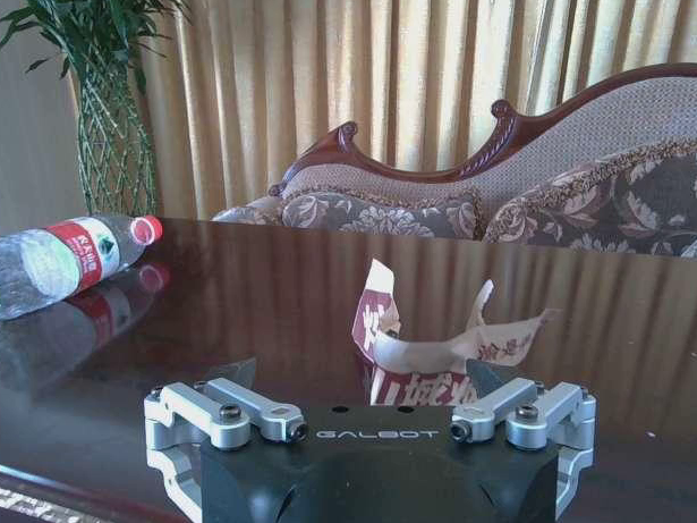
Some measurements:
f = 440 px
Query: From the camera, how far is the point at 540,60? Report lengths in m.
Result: Roughly 1.957 metres.
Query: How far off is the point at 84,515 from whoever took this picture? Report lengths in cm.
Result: About 22.7 centimetres from the camera.
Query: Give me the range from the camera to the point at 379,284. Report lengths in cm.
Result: It's about 29.9 centimetres away.
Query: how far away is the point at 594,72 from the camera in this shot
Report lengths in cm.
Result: I'd estimate 196.0 centimetres.
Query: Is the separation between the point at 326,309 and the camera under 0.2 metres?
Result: no
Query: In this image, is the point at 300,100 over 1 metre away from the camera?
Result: yes
